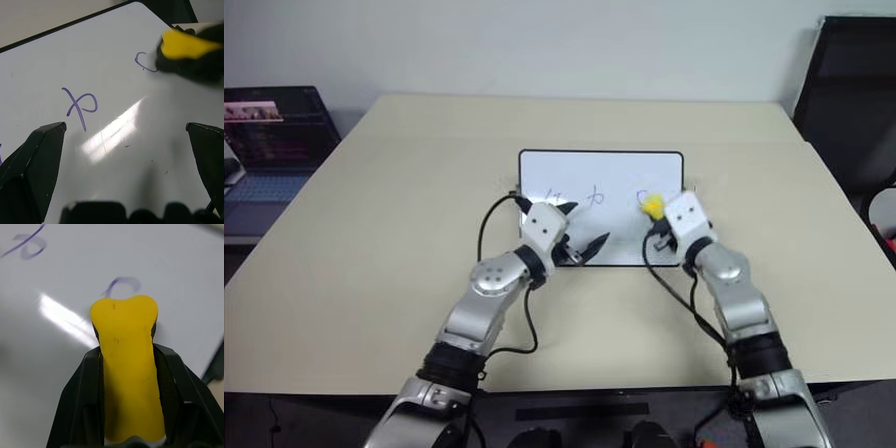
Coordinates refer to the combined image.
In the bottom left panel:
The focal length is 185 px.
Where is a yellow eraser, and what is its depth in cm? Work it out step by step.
Location: (126, 364)
Opposite edges: (123, 299), (131, 436)
Span in the image = sqrt((131 - 123)^2 + (436 - 299)^2) = 137 px
Real span: about 6.7 cm
Distance from the camera = focal length * real span / span in the image = 185 * 6.7 / 137 = 9.0 cm
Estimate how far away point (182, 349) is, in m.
0.118
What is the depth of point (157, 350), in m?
0.092
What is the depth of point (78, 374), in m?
0.076
